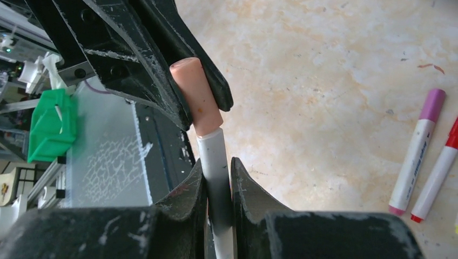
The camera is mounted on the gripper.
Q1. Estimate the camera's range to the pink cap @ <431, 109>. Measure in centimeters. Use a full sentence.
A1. The pink cap @ <431, 109> appears at a camera distance of 21.1 centimeters.

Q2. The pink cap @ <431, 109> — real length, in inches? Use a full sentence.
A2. Measured end to end, the pink cap @ <431, 109> is approximately 1.2 inches.

